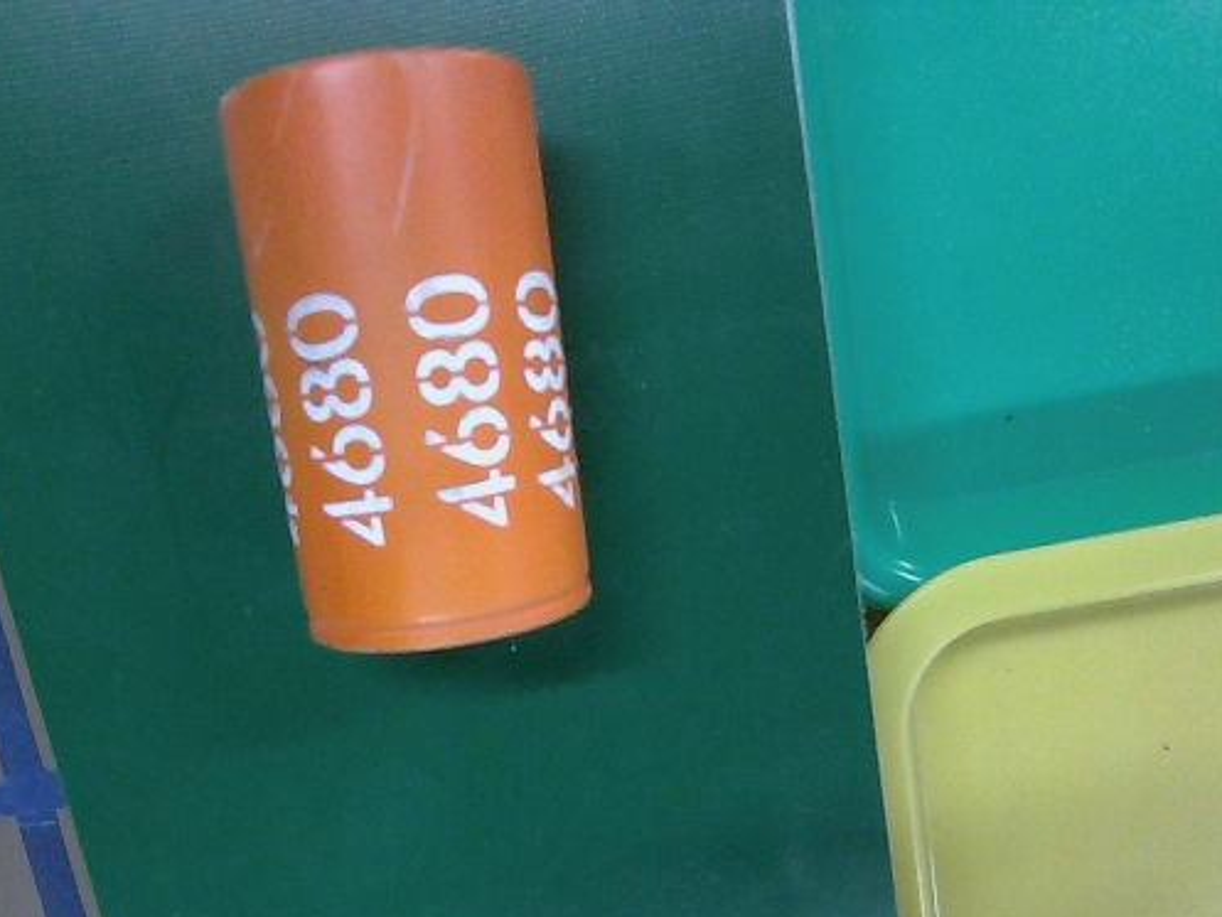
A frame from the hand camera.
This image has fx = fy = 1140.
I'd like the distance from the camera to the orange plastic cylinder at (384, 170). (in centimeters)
Somewhere near 14.7 cm.
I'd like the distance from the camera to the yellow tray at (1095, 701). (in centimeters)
Somewhere near 28.3 cm.
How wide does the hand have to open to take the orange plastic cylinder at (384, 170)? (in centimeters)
Somewhere near 4.2 cm.
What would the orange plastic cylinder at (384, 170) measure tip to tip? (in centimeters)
around 7.7 cm
